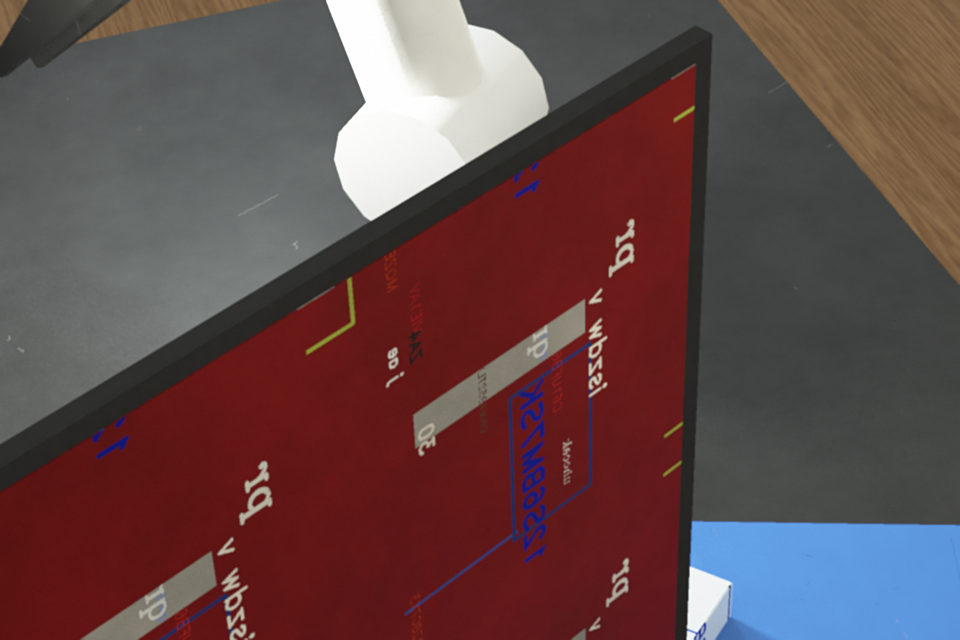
Estimate the camera's range to the spot at pixel column 701, row 600. In centimeters, please. Number only.
Answer:
115
From the camera's point of view, is the spot at pixel column 179, row 249 more than 60 cm away? Return a boolean.
Answer:
True
Is the spot at pixel column 331, row 403 or the spot at pixel column 2, row 25 the nearer one?
Answer:
spot at pixel column 331, row 403
Pick the farther one: the spot at pixel column 709, row 591 or the spot at pixel column 334, row 203.
Answer:
spot at pixel column 334, row 203
how far is the spot at pixel column 331, row 403 from the spot at pixel column 334, row 203 in real life
In centimeters, please. Number only.
Answer:
78
Quick one: depth of the spot at pixel column 63, row 46 (centimeters)? Number only.
Answer:
140
Please give distance of the spot at pixel column 2, row 25 from the spot at pixel column 701, row 600. In centimeters, please. Number only.
Answer:
232
